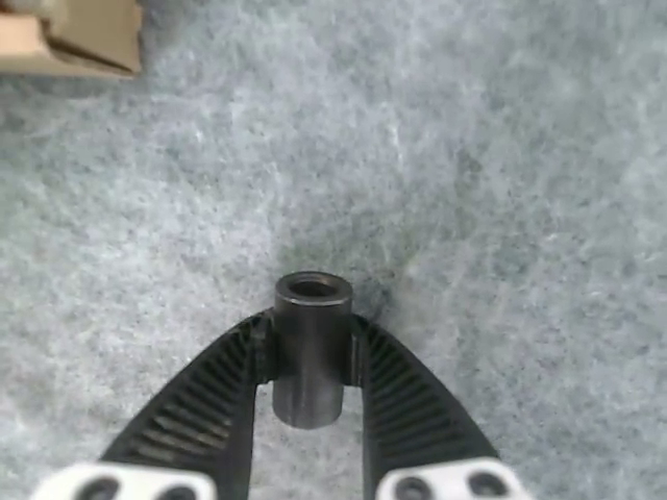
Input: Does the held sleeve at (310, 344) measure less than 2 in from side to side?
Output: yes
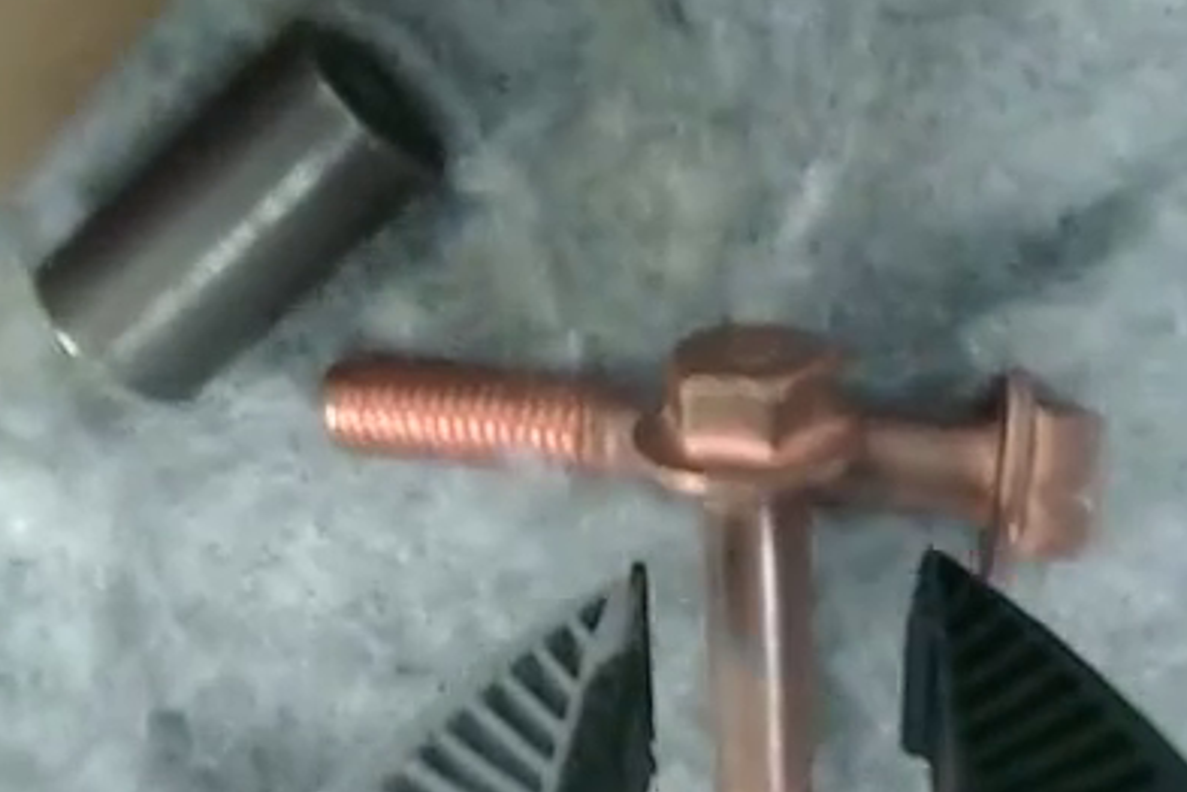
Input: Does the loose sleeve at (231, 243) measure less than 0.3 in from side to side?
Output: no
